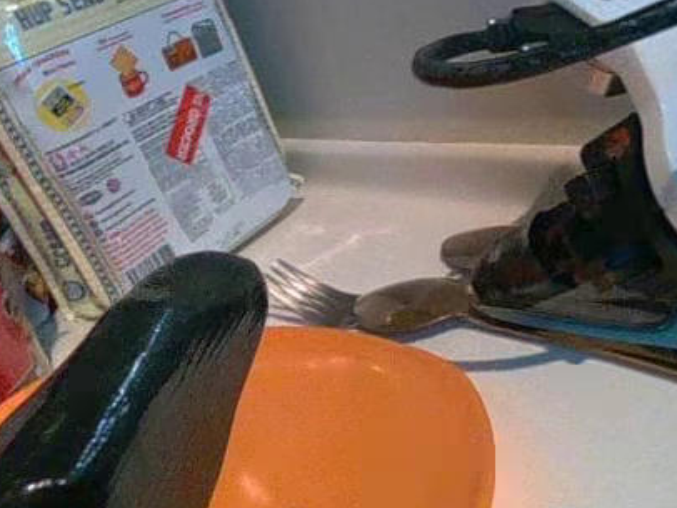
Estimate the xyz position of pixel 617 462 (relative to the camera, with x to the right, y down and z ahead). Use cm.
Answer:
(8.0, 6.0, 18.8)

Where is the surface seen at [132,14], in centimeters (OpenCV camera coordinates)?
(-10.4, -12.2, 35.3)

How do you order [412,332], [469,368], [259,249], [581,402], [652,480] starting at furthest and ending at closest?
[259,249] > [412,332] > [469,368] > [581,402] > [652,480]

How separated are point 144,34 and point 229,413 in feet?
1.027

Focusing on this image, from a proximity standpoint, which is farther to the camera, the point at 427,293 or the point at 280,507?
the point at 427,293

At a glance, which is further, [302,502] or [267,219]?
[267,219]

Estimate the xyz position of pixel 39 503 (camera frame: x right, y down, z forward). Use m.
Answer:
(-0.025, 0.021, 0.060)

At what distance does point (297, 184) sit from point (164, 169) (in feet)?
0.311

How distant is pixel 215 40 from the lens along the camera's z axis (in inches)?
15.19

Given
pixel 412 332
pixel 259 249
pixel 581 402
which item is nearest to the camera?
pixel 581 402

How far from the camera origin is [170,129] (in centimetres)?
37.7

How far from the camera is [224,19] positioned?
38.8 centimetres

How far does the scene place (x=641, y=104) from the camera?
176 mm

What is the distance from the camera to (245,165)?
1.345ft

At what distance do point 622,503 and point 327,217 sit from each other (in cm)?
27.3

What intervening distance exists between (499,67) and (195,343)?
9.8 cm

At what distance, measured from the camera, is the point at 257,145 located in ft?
1.357

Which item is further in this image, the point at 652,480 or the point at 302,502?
the point at 302,502

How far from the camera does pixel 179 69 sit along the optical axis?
376mm

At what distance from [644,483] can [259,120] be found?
30.4 cm

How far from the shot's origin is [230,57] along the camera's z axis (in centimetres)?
39.4

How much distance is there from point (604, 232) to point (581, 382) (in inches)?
2.11

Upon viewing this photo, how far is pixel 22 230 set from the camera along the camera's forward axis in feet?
1.289
